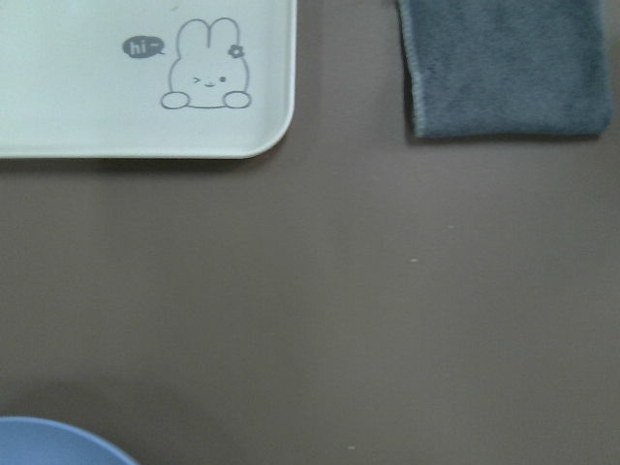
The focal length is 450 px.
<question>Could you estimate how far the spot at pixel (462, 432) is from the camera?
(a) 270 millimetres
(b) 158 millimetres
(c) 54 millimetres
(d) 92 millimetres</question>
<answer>a</answer>
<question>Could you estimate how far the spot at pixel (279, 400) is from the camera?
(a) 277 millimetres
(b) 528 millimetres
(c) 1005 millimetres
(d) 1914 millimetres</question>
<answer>a</answer>
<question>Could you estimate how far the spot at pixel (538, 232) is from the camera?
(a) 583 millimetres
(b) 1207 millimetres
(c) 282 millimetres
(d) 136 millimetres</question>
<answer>c</answer>
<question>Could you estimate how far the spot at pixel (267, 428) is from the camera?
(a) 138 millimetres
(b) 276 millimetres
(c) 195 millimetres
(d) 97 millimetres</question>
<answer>b</answer>
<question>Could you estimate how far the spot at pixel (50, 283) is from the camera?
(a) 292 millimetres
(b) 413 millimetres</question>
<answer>a</answer>
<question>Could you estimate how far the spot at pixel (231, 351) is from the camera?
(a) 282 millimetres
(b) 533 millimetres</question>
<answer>a</answer>
